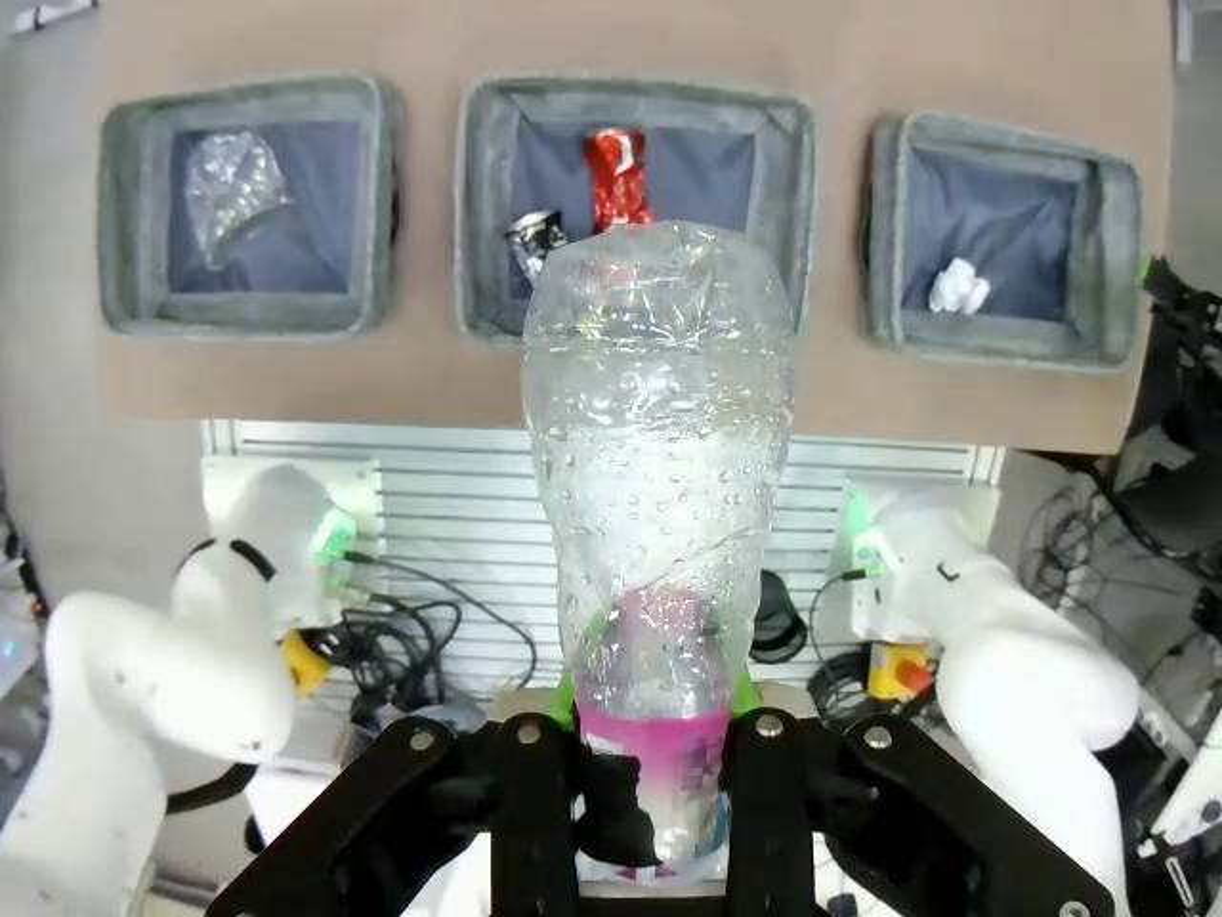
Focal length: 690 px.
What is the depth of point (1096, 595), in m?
1.784
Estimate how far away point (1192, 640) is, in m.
1.811
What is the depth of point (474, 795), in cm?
9.7
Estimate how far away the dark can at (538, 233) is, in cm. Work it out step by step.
Real span ≈ 5.4 cm
Edge pixels: (516, 261), (557, 211)
Span in pixels = √((557 - 516)² + (261 - 211)²) = 65 px
Depth = focal length × real span / span in pixels = 690 × 5.4 / 65 = 57.3 cm
